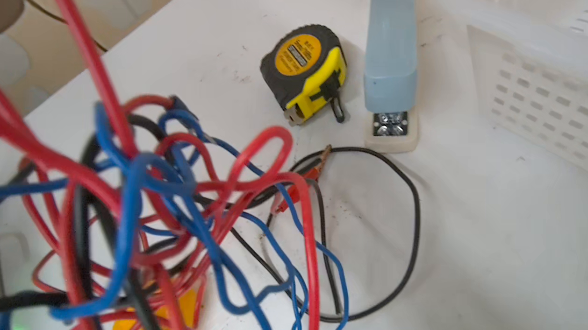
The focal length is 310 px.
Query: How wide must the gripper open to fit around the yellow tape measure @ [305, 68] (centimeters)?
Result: 7.1 cm.
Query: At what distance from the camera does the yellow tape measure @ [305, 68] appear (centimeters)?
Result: 25.6 cm.
